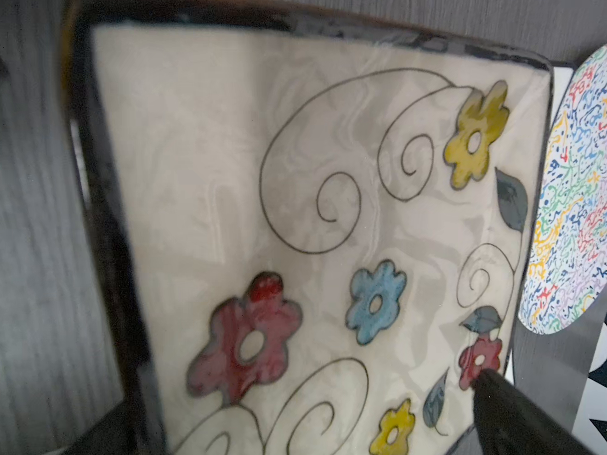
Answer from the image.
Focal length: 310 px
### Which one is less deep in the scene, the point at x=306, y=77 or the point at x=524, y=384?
The point at x=306, y=77 sits closer.

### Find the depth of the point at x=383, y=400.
Roughly 154 mm.

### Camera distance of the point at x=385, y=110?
The camera is 113 mm from the point at x=385, y=110.

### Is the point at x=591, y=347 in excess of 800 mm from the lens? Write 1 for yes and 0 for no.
0

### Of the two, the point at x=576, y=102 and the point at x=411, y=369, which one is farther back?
Probably the point at x=576, y=102.

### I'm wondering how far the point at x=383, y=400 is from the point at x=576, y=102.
Close to 260 mm.

